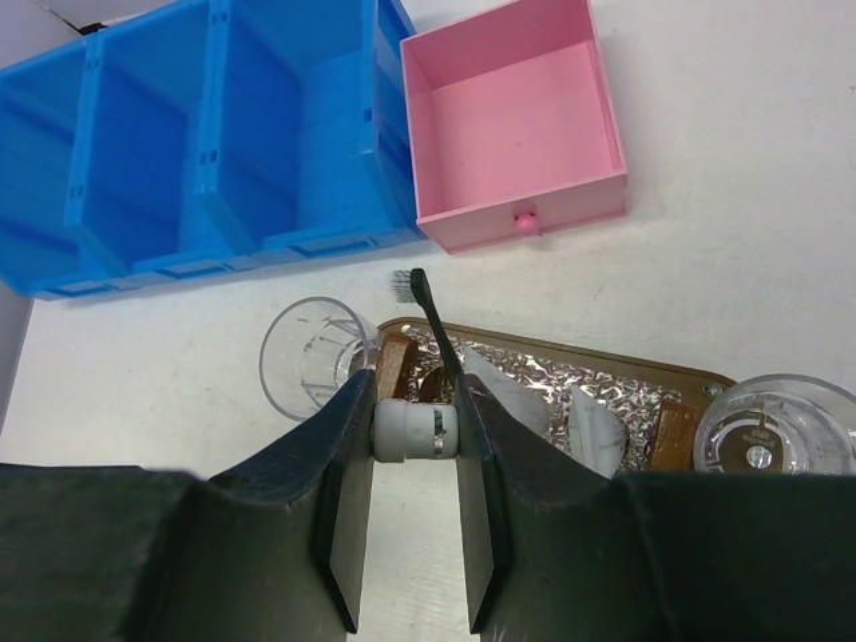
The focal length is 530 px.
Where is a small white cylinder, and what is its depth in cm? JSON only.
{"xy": [411, 431], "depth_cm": 12.6}
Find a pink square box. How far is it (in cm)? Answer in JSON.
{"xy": [518, 157], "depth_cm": 44.7}
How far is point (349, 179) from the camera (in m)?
0.506
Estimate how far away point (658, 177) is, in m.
0.406
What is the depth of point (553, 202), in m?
0.377
